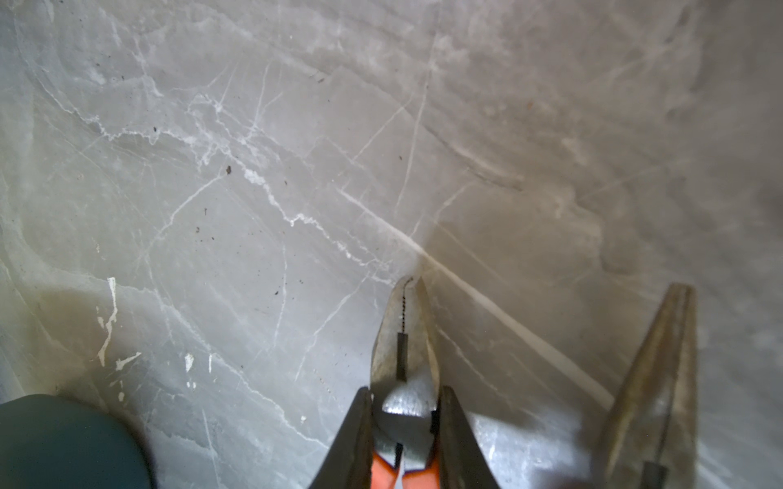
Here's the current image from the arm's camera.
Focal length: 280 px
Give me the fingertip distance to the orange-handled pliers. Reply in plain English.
Distance is 14 millimetres.
